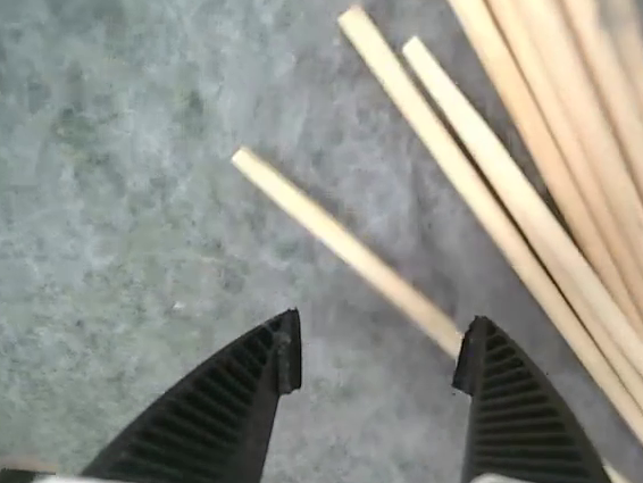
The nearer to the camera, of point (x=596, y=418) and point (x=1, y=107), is point (x=1, y=107).
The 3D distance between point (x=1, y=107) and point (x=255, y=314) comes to 8.0 centimetres.
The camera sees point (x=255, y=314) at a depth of 14.7 centimetres.
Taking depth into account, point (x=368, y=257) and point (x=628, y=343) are 7.7 centimetres apart.
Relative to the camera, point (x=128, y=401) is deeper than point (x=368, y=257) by 2.3 centimetres.
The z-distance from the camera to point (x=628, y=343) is 14.4 centimetres.
